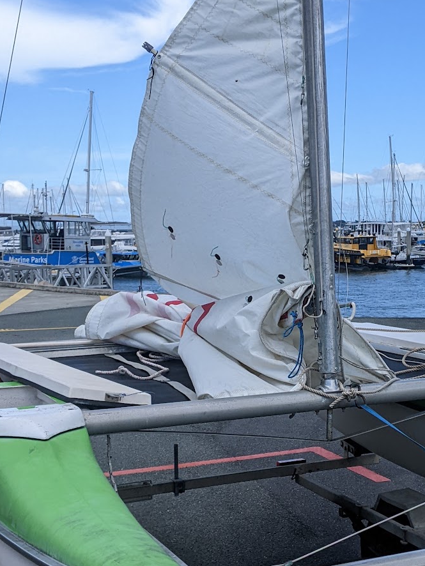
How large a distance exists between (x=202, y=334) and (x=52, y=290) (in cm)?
1865

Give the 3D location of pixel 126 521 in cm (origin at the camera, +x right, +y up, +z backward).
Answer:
(-28, -76, -266)

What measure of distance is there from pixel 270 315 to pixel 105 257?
104 feet

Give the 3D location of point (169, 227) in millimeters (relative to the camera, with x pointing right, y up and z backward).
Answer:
(-241, 312, -4928)

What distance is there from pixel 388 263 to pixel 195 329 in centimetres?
5947

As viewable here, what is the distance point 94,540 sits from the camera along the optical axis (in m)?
2.49

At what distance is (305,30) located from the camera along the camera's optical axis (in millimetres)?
3983

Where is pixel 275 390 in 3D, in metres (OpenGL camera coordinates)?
(0.28, -0.48, -3.68)

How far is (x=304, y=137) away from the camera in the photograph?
4096 millimetres

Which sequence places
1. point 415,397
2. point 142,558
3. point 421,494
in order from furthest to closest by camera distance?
point 421,494, point 415,397, point 142,558

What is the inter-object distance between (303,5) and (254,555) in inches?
117

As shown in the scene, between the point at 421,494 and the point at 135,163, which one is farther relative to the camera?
the point at 135,163

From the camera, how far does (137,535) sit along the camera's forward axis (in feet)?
8.30

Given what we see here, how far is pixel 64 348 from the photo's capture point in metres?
5.45

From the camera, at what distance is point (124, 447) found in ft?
24.4

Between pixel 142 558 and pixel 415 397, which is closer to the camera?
pixel 142 558

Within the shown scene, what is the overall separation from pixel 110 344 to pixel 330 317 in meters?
2.11

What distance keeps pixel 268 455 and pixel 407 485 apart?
1151mm

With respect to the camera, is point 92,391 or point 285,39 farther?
point 285,39

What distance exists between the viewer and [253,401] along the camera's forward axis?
11.1ft

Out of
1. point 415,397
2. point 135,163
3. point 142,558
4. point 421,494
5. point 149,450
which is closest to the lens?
point 142,558

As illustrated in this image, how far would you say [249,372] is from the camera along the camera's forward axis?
3.97 metres

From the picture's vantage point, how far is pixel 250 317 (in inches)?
161
